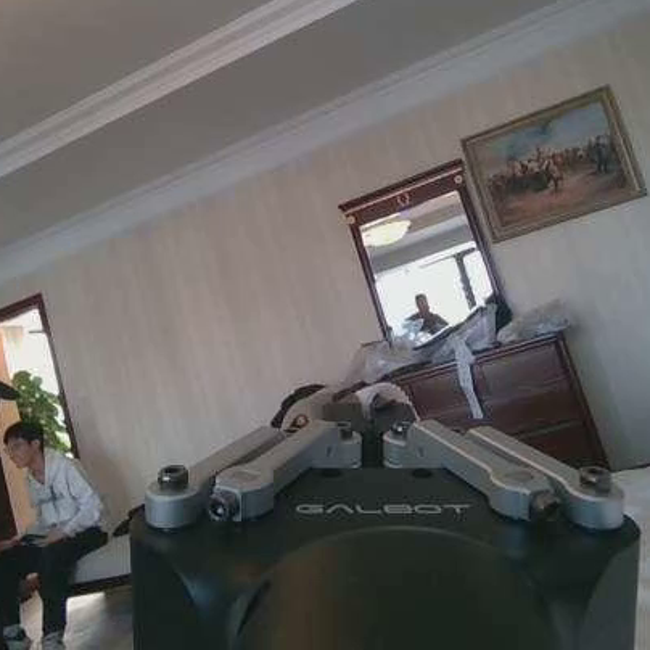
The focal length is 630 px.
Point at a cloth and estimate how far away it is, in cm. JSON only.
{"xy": [68, 504], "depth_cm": 362.4}
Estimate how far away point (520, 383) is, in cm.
296.4
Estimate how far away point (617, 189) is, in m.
3.28
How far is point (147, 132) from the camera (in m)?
3.44
